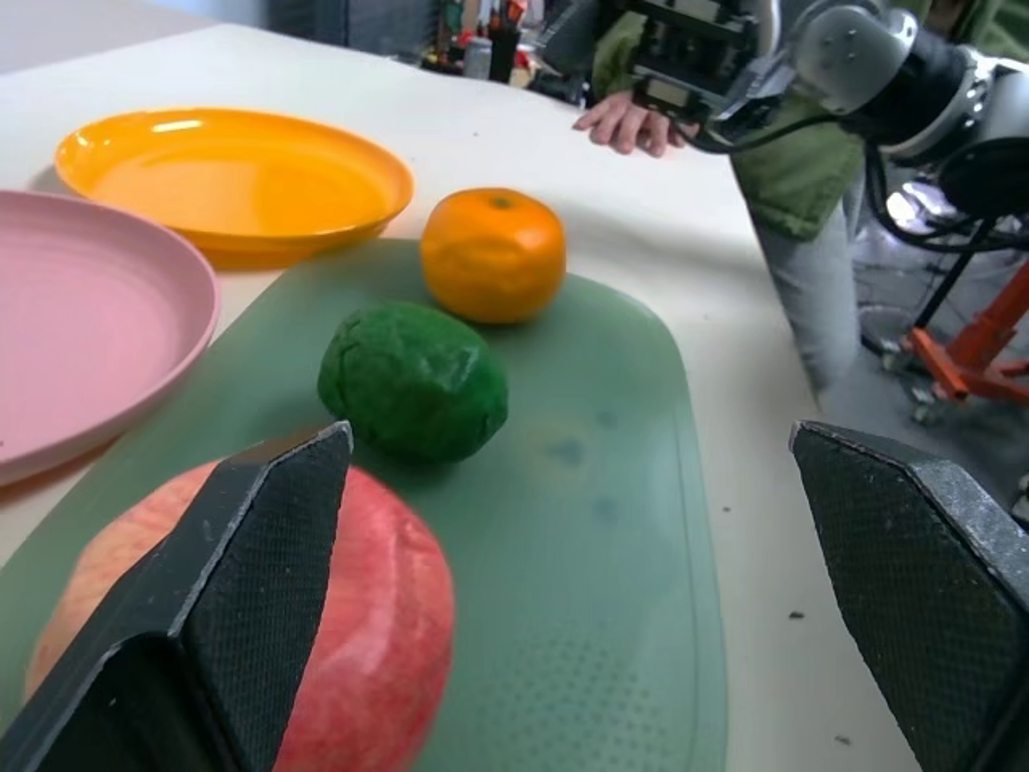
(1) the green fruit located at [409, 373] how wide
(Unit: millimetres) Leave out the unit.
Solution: 65
